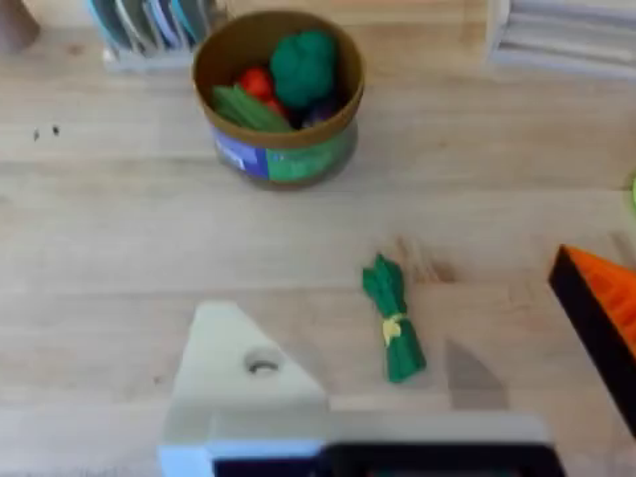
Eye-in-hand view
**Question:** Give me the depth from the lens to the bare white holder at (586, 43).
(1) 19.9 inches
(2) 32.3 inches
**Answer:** 1

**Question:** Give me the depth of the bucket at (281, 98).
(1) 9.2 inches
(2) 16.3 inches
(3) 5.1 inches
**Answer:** 2

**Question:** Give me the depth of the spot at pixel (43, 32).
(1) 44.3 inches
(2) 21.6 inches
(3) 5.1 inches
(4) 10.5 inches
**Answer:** 2

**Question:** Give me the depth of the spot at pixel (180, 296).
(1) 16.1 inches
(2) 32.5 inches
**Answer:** 1

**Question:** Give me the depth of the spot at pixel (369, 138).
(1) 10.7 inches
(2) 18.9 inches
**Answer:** 2

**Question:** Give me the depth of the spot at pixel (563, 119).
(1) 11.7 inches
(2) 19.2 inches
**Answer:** 2

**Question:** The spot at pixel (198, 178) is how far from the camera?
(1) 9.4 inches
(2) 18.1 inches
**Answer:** 2

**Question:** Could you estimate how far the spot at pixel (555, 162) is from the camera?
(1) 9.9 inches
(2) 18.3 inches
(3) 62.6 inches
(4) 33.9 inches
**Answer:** 2

